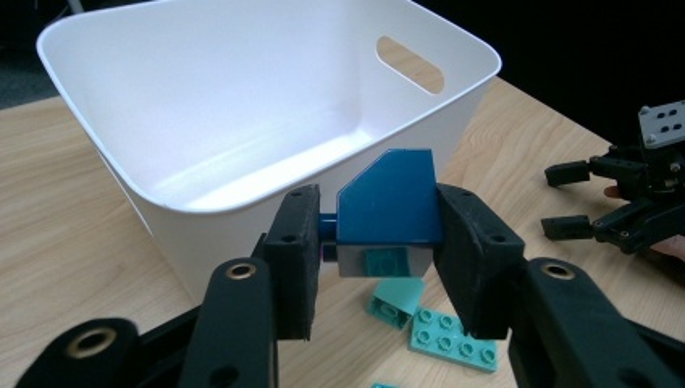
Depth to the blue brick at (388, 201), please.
10.5 cm
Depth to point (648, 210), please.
29.0 cm
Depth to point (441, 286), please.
29.3 cm
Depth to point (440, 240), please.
9.5 cm
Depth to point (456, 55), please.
28.4 cm
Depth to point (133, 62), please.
24.1 cm
